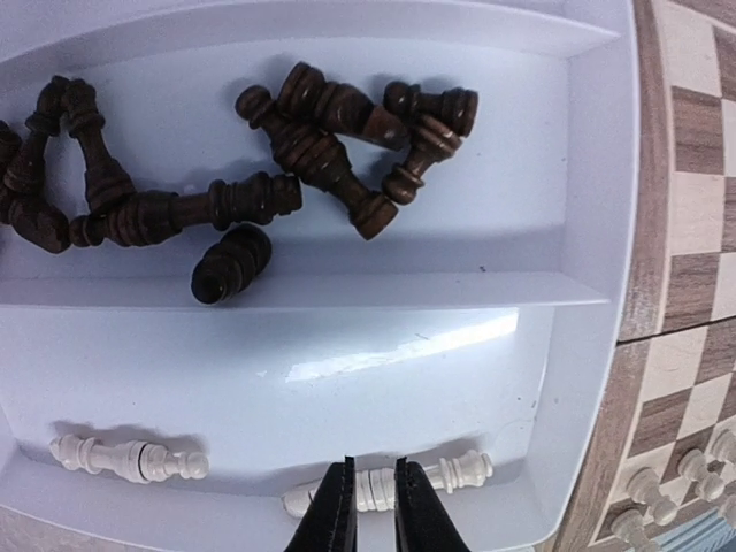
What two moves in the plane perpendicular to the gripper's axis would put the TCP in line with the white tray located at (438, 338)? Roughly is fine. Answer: You'd go 23 mm right and 6 mm up.
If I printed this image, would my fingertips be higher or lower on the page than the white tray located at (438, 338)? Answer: In the image, the fingertips appear lower than the white tray located at (438, 338).
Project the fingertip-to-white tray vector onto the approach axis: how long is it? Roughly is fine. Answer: 54 mm along the approach axis.
